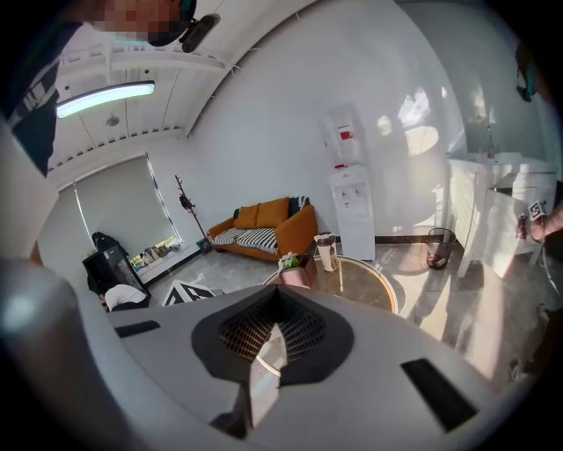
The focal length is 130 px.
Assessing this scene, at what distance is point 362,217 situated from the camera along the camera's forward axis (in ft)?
3.288

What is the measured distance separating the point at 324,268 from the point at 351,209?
2.118 ft

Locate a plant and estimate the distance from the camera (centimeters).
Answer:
[297,269], 54.1 centimeters

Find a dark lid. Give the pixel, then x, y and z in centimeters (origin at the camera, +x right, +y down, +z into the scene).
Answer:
(325, 240), at (19.2, 7.7, 54.5)

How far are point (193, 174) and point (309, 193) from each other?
105.85 inches

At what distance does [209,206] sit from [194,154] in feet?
4.295

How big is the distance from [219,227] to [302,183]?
5.421 feet

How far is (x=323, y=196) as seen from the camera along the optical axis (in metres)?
1.447

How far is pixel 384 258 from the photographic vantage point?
1.065 meters

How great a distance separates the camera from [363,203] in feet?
3.138

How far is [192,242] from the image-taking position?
8.617 feet

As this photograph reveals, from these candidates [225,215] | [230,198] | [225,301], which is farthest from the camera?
[225,215]

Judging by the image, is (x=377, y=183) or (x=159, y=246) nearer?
(x=377, y=183)

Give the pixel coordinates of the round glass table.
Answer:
[387, 294]

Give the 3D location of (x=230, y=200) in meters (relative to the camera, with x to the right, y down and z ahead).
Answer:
(-0.965, -0.436, 2.465)

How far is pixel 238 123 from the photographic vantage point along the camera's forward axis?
1640 millimetres

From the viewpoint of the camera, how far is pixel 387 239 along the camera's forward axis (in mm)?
1194

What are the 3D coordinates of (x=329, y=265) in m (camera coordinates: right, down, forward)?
(0.228, 0.199, 0.583)

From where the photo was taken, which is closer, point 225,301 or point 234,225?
point 225,301

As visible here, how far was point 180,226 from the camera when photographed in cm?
249.2
